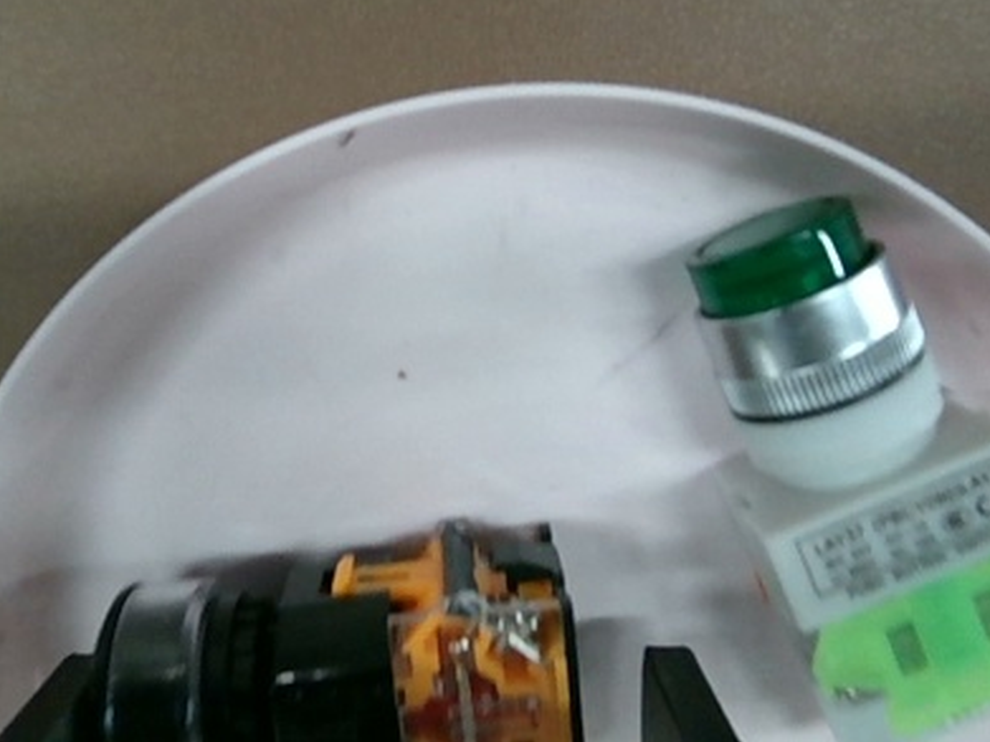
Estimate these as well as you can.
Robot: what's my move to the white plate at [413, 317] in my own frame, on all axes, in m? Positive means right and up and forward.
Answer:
[+0.005, +0.062, -0.009]
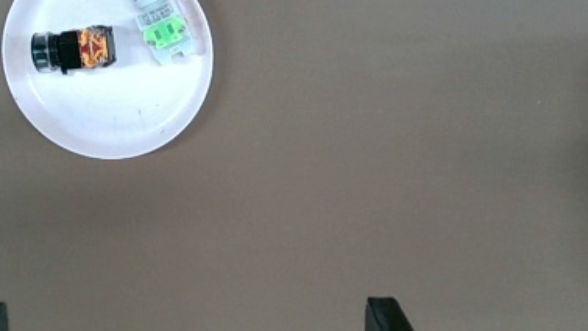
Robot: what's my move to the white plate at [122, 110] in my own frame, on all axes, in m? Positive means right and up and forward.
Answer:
[-0.088, +0.005, +0.387]
